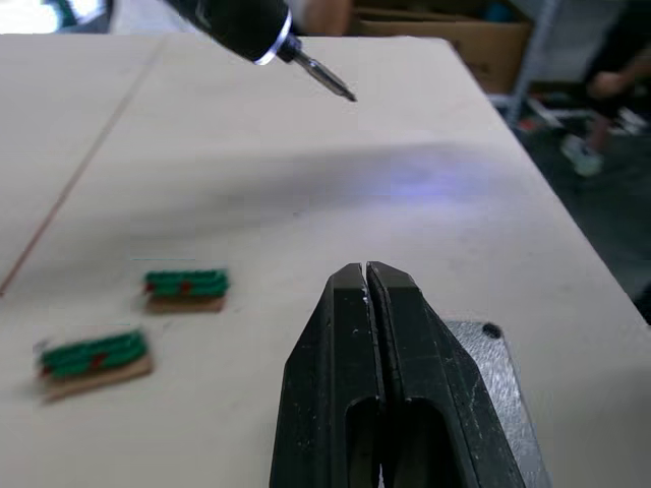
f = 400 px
At what distance from the camera does the spot at pixel <120, 286> appear? -> Estimated at 0.244 m.
whats closer to the camera the spot at pixel <65, 176> or the spot at pixel <383, 326> -> Should be the spot at pixel <383, 326>.
I need to know: is the spot at pixel <593, 253> nearer the camera than the spot at pixel <510, 177> is? Write 1 for yes and 0 for no. -> 1
For the log: distance between the spot at pixel <451, 172> and the spot at pixel <65, 176>? -> Around 0.320 m.
nearer the camera? the spot at pixel <390, 378> or the spot at pixel <451, 172> -> Looks like the spot at pixel <390, 378>.
How far would I have to move to get from the spot at pixel <390, 378> to the spot at pixel <593, 253> in a straight line? -> Around 0.281 m.
